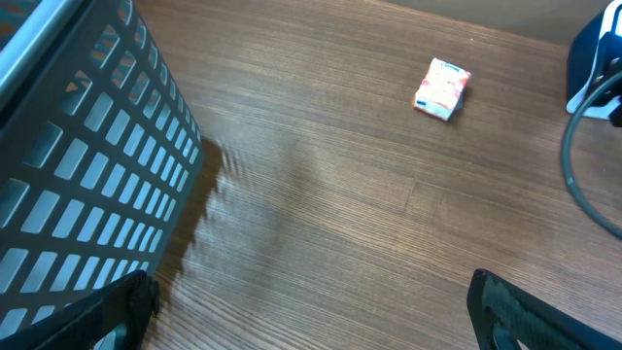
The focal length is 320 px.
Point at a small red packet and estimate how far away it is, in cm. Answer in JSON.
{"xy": [437, 98], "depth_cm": 40.7}
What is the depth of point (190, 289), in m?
0.375
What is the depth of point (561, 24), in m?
0.451
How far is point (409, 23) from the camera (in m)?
0.493
